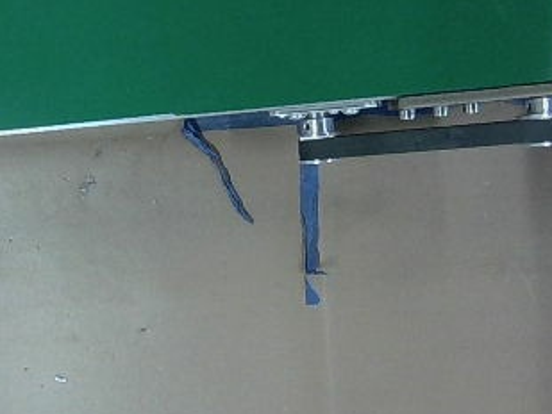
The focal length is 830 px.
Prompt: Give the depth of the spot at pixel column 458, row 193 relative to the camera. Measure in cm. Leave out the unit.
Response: 44.7

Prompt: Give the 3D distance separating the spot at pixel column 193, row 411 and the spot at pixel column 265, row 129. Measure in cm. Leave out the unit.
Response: 15.8

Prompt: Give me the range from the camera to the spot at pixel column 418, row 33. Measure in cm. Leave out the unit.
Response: 36.7

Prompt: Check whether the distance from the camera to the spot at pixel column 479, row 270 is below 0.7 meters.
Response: Yes.

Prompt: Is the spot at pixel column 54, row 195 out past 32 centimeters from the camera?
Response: Yes.

